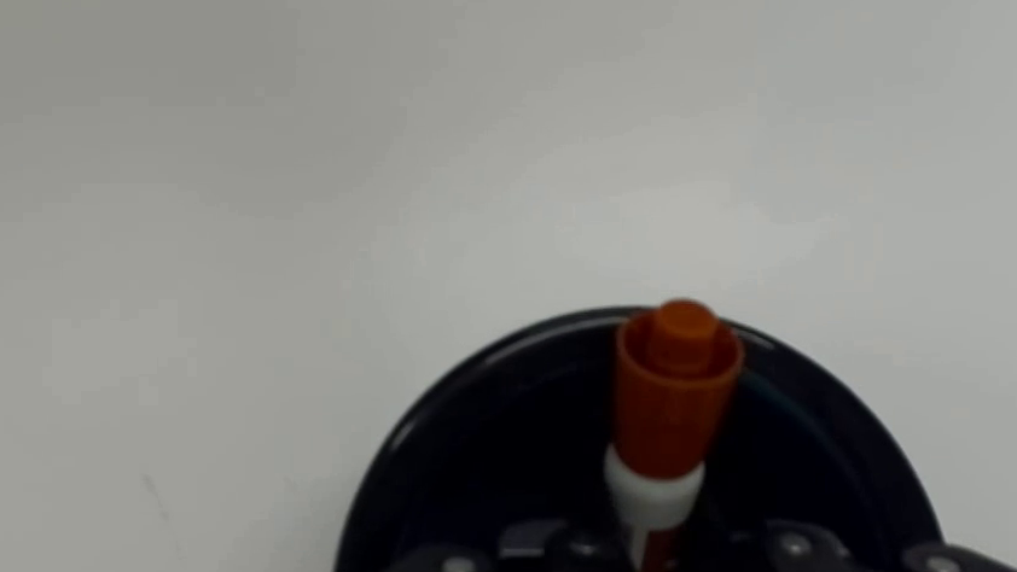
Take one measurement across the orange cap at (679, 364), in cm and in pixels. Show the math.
Physical span ≈ 2.7 cm
Endpoints: (674, 476), (683, 299)
Span in the image = √((683 − 674)² + (476 − 299)²) = 177 px
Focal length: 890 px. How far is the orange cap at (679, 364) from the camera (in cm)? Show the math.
Depth = focal length × physical span ÷ span in the image = 890 × 2.7 ÷ 177 = 13.6 cm
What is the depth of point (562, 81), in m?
0.24
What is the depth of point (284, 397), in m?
0.23
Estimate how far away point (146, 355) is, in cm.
23.2
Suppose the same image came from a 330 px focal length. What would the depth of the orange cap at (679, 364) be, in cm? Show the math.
Depth = focal length × physical span ÷ span in the image = 330 × 2.7 ÷ 177 = 5.0 cm
